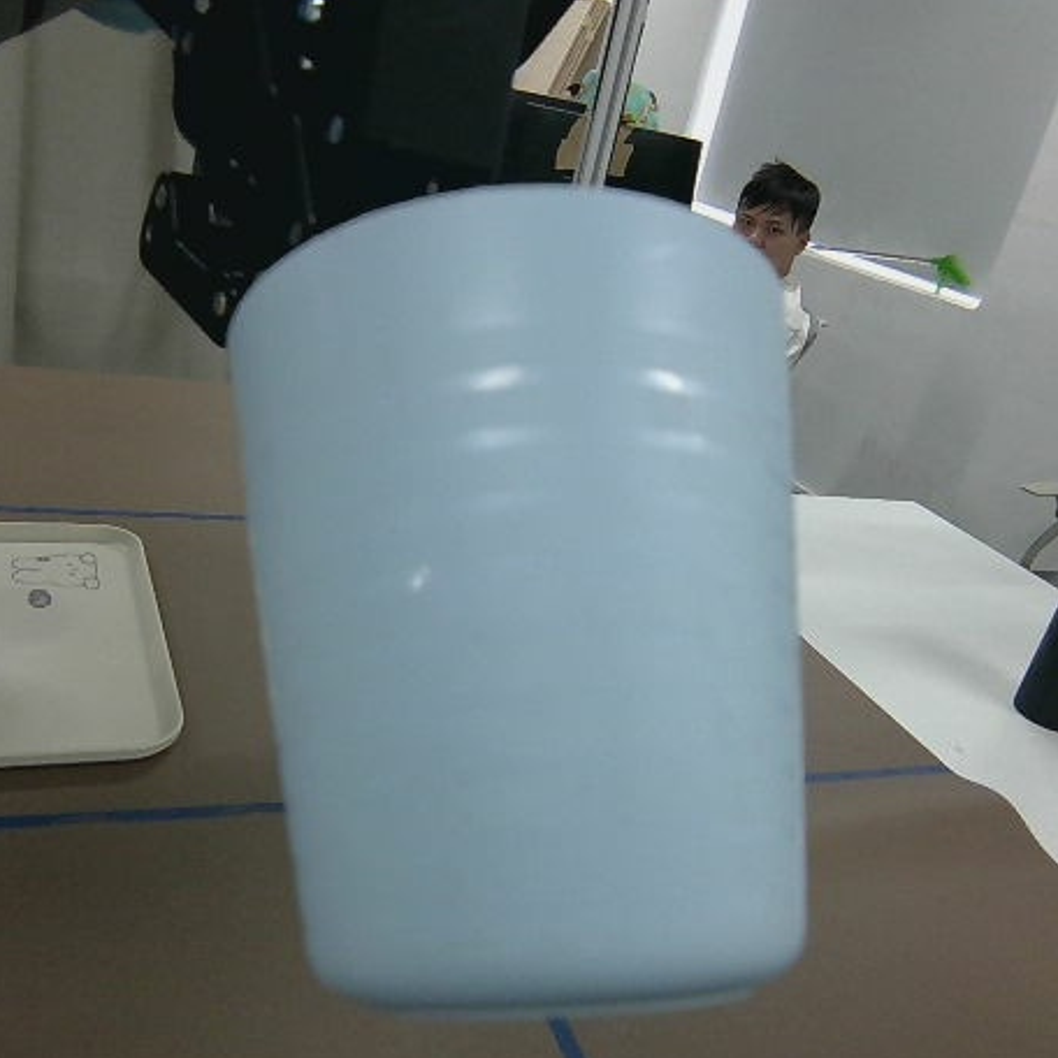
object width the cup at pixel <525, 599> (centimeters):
7
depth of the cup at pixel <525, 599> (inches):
5
